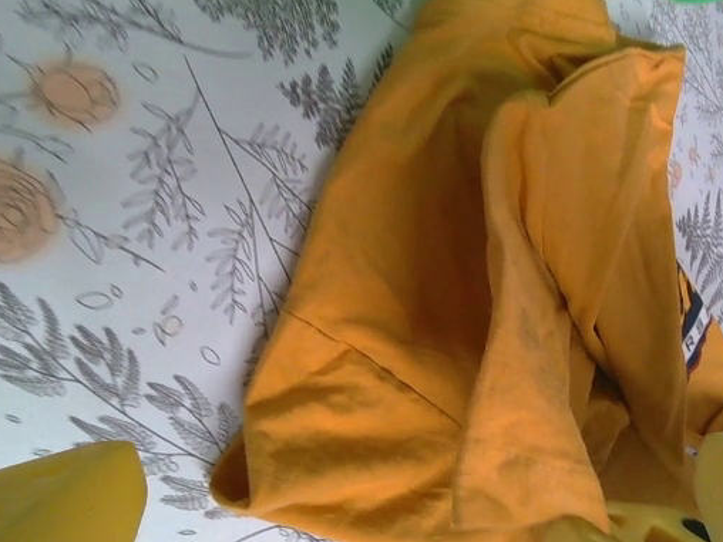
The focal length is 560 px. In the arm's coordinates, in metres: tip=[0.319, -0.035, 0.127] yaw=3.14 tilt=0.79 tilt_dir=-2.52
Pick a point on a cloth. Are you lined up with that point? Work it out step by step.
Cloth: at (483, 369)
Where the gripper would land if lowered vertically: (197, 362)
Error right in the image: about 0.057 m
Error up in the image: about 0.000 m
Image right, in the arm's axes = (cos(yaw), sin(yaw)) = (cos(3.14), sin(3.14)) = (-1.000, 0.002)
Image up, in the arm's axes = (-sin(yaw), cos(yaw)) = (-0.002, -1.000)
Move = error right * image right + error up * image up = 0.057 * (-1.000, 0.002) + 0.000 * (-0.002, -1.000) = (-0.057, 0.000) m
Target = tip + move = (0.319, -0.035) + (-0.057, 0.000) = (0.262, -0.035) m
Distance to move = sqrt((-0.057)^2 + 0.000^2) = 0.057 m
Lined up (within 0.02 m)? 0.057 >= 0.02, so no
